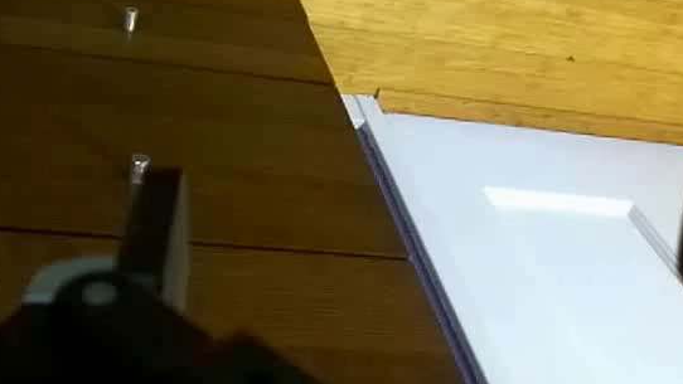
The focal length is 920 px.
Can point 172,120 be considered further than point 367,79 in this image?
No

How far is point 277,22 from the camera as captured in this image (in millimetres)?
833

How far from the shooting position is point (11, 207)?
527 mm

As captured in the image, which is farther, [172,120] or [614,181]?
[614,181]

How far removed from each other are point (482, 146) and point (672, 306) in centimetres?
40.5

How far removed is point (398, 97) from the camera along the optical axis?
159.0cm

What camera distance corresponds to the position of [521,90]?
163.6cm

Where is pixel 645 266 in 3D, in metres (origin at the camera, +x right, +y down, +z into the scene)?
(0.442, 0.105, 1.422)

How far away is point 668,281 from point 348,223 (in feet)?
3.071

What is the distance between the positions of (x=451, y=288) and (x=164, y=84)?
26.61 inches

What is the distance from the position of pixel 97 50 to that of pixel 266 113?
0.145 meters

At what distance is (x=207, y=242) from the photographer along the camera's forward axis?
546 millimetres

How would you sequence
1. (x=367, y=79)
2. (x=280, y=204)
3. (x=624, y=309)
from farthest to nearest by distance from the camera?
1. (x=367, y=79)
2. (x=624, y=309)
3. (x=280, y=204)

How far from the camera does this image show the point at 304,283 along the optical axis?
0.534m

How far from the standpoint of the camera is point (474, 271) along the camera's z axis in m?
1.313

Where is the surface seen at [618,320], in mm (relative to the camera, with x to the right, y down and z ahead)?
(366, 169, 1300)

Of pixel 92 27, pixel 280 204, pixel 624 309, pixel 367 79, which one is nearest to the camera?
pixel 280 204

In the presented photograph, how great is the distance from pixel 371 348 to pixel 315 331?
1.19 inches

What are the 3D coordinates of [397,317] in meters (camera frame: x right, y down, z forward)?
(0.030, 0.069, 0.531)

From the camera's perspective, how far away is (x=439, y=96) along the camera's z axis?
1607 millimetres

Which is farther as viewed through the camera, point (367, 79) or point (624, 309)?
point (367, 79)

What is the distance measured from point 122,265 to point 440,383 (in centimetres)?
38.4

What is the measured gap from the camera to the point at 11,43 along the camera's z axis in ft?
2.244
